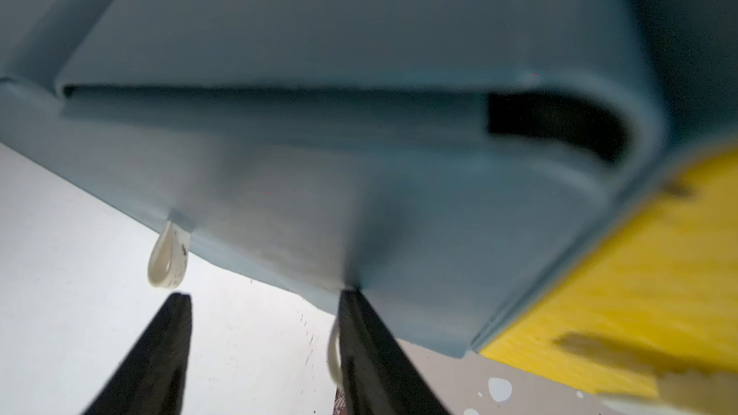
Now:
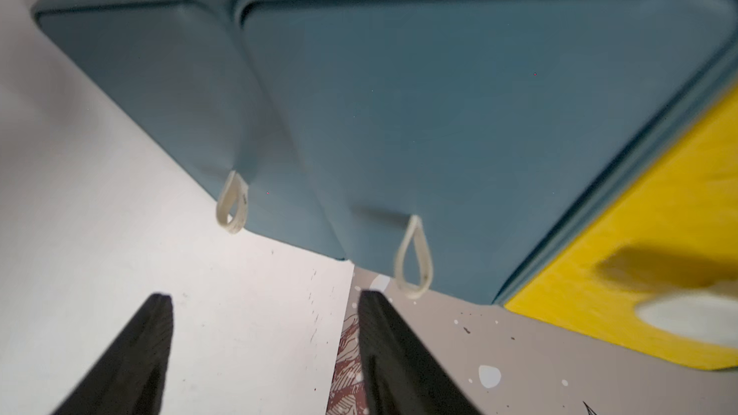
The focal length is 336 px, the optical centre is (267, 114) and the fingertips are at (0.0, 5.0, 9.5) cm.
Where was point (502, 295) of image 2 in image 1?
[473, 347]
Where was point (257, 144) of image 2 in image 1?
[183, 194]
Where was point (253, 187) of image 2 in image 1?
[197, 234]
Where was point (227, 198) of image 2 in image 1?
[162, 251]
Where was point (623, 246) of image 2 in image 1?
[571, 332]
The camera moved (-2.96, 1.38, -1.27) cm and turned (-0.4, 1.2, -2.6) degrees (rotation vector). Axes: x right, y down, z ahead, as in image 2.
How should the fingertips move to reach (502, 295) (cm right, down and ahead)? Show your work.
Same point in image 1: (473, 347)
Lens distortion: small
Corrected for the turn = (473, 347) rotated by (0.4, -1.2, 2.6) degrees = (452, 350)
Parallax in y = 350 - 295 = 55 px
Pixels from centre = 350 - 114 = 236 px
Depth = (focal length · move down - pixels from centre · move ahead) / parallax = (336 · 1.38 - 236 · (-1.27)) / 55 = (463.68 - (-299.72)) / 55 = 763.4 / 55 = 13.9 cm
Right of the camera ≈ 9.8 cm
Down from the camera ≈ 7.0 cm
Offset = (right, down, depth) - fingertips = (9.8, 7.0, 13.9) - (0.0, 5.0, 9.5) = (9.8, 2.0, 4.4) cm
If I closed now, would that point be between the fingertips? no
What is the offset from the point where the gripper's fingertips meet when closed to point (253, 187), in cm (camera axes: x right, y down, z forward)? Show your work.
Same point in image 1: (197, 234)
Lens distortion: small
Corrected for the turn = (197, 234) rotated by (0.4, -1.2, 2.6) degrees = (184, 228)
Parallax in x = 184 - 253 = -69 px
Pixels from centre = 184 - 267 = -83 px
Depth = (focal length · move right - pixels from centre · move ahead) / parallax = (336 · (-2.96) - (-83) · (-1.27)) / (-69) = (-994.56 - 105.41) / (-69) = -1099.97 / (-69) = 15.9 cm
Right of the camera ≈ -0.6 cm
Down from the camera ≈ 3.3 cm
Offset = (right, down, depth) - fingertips = (-0.6, 3.3, 15.9) - (0.0, 5.0, 9.5) = (-0.6, -1.7, 6.4) cm
If I closed now, would that point be between the fingertips? no
